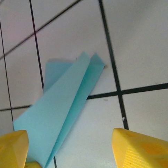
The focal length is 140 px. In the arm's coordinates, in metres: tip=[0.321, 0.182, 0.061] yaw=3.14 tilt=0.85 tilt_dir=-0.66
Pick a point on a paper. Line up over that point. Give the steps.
Paper: pixel (59, 112)
Where the gripper would land: (104, 122)
Offset right in the picture ≈ -0.053 m
Offset up in the picture ≈ 0.005 m
Picture right, in the arm's axes = (cos(yaw), sin(yaw)) = (cos(3.14), sin(3.14)) = (-1.000, 0.002)
Picture up, in the arm's axes = (-sin(yaw), cos(yaw)) = (-0.002, -1.000)
Move = offset right * picture right + offset up * picture up = -0.053 * (-1.000, 0.002) + 0.005 * (-0.002, -1.000) = (0.053, -0.005) m
New position = tip + move = (0.321, 0.182) + (0.053, -0.005) = (0.374, 0.177) m
Distance to move = sqrt(0.053^2 + (-0.005)^2) = 0.053 m
Lined up before moving (within 0.02 m)? 0.053 >= 0.02, so no
